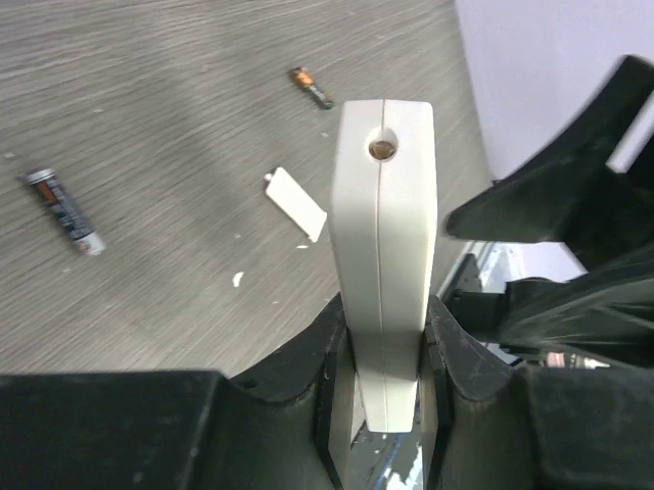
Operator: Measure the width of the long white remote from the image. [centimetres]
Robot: 2.0 centimetres
